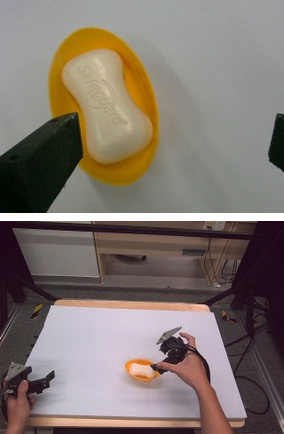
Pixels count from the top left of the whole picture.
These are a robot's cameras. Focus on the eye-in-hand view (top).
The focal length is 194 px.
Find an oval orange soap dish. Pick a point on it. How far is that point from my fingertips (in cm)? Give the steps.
Where the fingertips would meet: pixel (173, 117), depth ≈ 11.2 cm
Oval orange soap dish: pixel (146, 93), depth ≈ 15.6 cm
Ahead = object depth − fingertip depth = 15.6 − 11.2 = 4.4 cm
Right of the fingertips ≈ -1.8 cm
Down from the fingertips ≈ -1.7 cm
Straight-line distance = √(ahead² + right² + down²) = √(4.4² + (-1.8)² + (-1.7)²) = 5.0 cm
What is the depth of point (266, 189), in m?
0.18
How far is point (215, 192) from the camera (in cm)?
17.9
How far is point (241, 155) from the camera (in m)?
0.19
